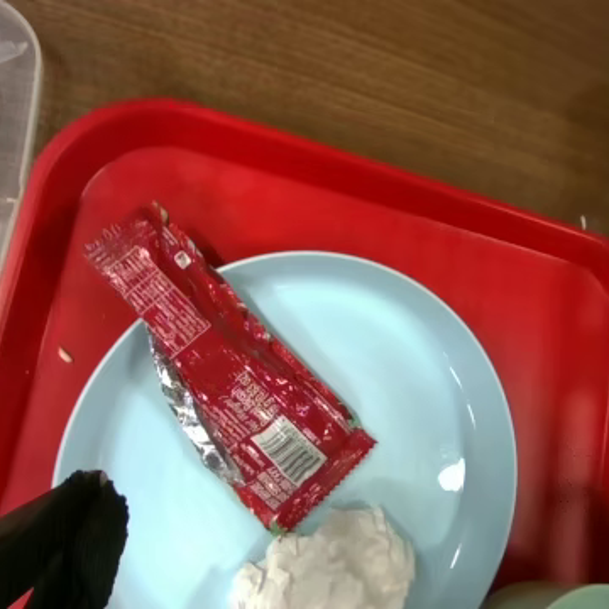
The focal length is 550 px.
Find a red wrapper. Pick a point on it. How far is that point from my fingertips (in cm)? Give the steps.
Where the fingertips would meet: pixel (380, 501), depth ≈ 9.5 cm
Red wrapper: pixel (293, 440), depth ≈ 21.5 cm
Ahead = object depth − fingertip depth = 21.5 − 9.5 = 12.0 cm
Right of the fingertips ≈ -3.5 cm
Down from the fingertips ≈ 1.9 cm
Distance = √(ahead² + right² + down²) = √(12.0² + (-3.5)² + 1.9²) = 12.6 cm
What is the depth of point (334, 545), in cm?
23.7
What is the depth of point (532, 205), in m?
0.299
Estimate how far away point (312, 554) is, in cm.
23.3
